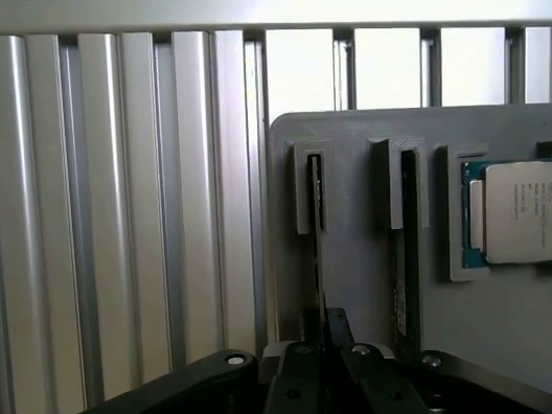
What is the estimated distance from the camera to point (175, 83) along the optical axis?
0.181m

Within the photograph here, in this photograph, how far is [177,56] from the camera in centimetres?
18.0

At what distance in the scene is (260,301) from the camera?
0.184 meters

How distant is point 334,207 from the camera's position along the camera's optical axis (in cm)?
17.6

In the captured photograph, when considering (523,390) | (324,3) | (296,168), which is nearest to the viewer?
(523,390)

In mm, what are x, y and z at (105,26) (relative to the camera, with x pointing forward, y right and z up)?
(178, -73, 77)

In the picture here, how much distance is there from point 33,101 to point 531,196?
21.3cm

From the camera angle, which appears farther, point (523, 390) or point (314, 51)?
point (314, 51)

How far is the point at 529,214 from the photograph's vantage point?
16.3 centimetres

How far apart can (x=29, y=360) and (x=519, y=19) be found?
26.7cm

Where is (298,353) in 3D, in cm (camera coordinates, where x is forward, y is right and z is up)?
(11.2, 0.6, -4.0)

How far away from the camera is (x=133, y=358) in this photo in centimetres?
18.5

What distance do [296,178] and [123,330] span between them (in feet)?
0.341

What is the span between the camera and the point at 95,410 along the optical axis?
0.084m

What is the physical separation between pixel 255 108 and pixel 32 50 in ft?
0.319

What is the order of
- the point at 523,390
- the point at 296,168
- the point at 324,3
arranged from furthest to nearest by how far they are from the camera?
the point at 324,3, the point at 296,168, the point at 523,390

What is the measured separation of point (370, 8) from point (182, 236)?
0.427 feet

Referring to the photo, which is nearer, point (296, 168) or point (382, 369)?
point (382, 369)

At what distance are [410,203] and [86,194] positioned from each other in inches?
5.41

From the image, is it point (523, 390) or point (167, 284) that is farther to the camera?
point (167, 284)

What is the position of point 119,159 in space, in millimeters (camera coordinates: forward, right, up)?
(181, -68, 21)

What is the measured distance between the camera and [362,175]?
0.176 metres

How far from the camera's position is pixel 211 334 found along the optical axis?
0.185m
